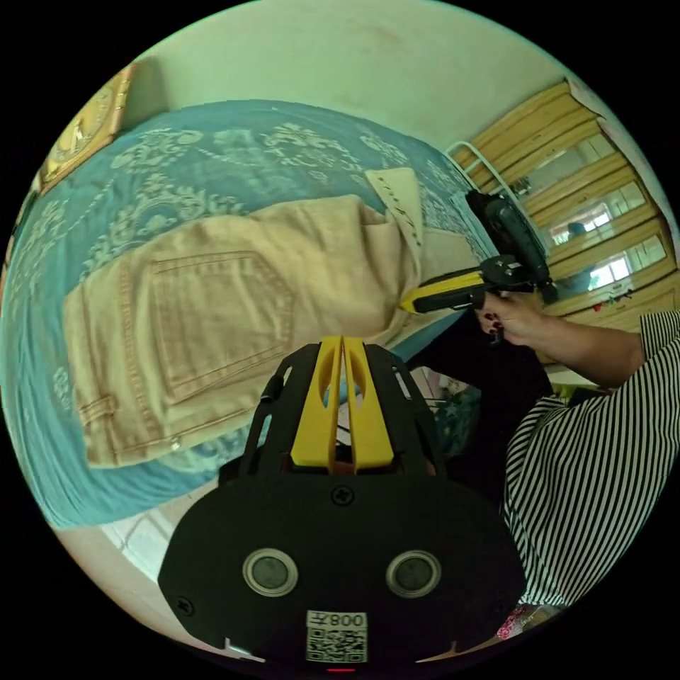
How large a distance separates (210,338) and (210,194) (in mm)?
152

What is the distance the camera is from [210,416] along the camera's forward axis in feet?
0.373

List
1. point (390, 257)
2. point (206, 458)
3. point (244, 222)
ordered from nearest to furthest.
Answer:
point (206, 458), point (244, 222), point (390, 257)

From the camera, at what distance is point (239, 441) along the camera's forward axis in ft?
0.426

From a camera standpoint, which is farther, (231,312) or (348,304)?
(348,304)

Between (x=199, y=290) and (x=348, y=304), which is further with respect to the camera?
(x=348, y=304)

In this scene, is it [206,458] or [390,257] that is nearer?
[206,458]

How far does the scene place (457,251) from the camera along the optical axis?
0.283 m

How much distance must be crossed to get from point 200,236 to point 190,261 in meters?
0.025

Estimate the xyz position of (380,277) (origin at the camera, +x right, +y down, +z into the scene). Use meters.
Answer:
(0.036, -0.070, 0.191)

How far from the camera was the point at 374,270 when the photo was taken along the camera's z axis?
0.620 feet

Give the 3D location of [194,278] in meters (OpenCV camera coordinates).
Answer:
(-0.117, -0.054, 0.125)

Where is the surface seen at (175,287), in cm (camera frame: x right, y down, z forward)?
(-13.1, -4.7, 11.8)

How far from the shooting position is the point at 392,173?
26.3 cm

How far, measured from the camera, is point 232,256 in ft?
0.446

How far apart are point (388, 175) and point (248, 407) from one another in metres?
0.381

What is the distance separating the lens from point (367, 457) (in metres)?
0.063

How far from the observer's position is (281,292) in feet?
0.490

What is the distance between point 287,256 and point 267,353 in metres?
0.082

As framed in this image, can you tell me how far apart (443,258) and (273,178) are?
246mm

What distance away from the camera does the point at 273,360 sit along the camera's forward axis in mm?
140

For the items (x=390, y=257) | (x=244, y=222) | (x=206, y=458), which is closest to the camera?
(x=206, y=458)

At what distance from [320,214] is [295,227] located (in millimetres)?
35
